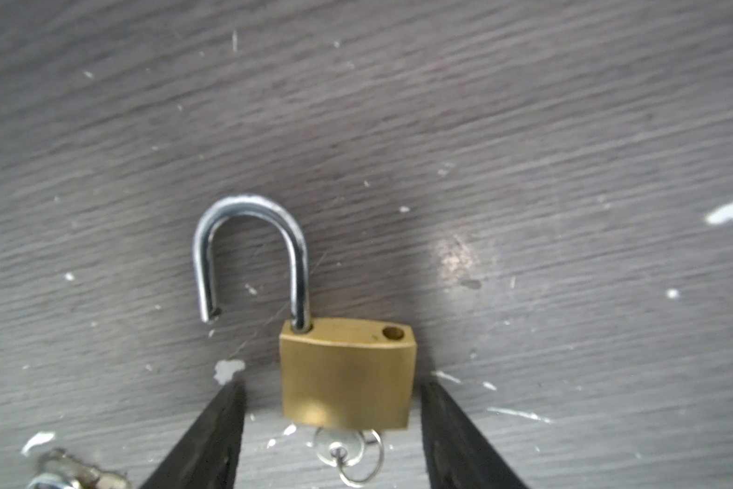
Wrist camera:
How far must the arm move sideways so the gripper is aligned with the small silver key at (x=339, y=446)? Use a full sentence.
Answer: Seen from the wrist camera, the small silver key at (x=339, y=446) is offset from the fingertips by 0.4 centimeters to the right.
